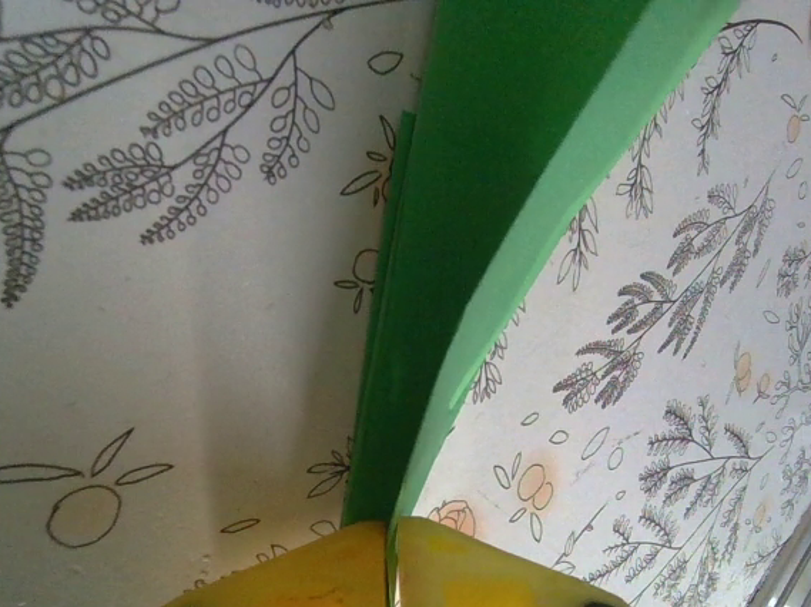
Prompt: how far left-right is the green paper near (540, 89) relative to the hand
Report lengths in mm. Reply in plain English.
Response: Close to 25 millimetres right.

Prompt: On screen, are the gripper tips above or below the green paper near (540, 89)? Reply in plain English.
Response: In the picture, the gripper tips are below the green paper near (540, 89).

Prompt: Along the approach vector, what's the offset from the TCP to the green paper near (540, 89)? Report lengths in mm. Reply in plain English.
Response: Roughly 32 millimetres ahead of the tips.

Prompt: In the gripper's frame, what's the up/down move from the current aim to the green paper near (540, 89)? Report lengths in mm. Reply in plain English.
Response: I'd say 70 millimetres up.

